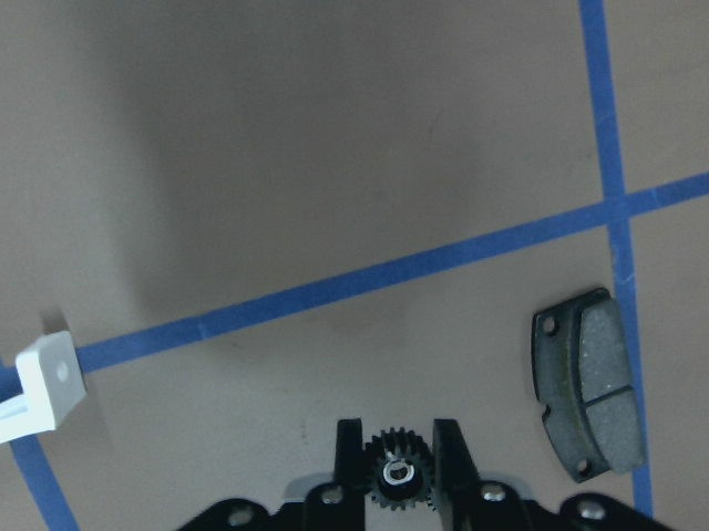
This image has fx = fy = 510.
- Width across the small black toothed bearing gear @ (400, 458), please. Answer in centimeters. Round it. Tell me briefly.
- The real width of the small black toothed bearing gear @ (400, 458) is roughly 2 centimeters.
